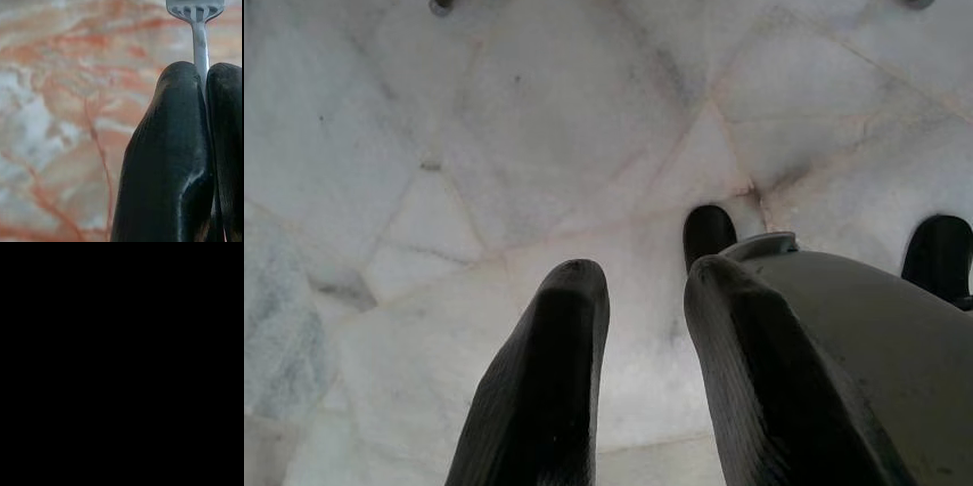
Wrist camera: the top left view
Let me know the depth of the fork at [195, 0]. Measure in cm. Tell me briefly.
The scene depth at the fork at [195, 0] is 12.0 cm.

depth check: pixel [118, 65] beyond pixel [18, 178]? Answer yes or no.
Yes

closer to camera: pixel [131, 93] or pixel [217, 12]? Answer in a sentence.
The nearer to the camera, of pixel [131, 93] and pixel [217, 12], is pixel [217, 12].

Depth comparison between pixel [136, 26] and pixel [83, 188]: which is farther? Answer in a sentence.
From the camera's viewpoint, the farther of pixel [136, 26] and pixel [83, 188] is pixel [136, 26].

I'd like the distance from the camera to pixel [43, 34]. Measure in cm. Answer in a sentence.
The distance between the camera and pixel [43, 34] comes out to 37.0 cm.

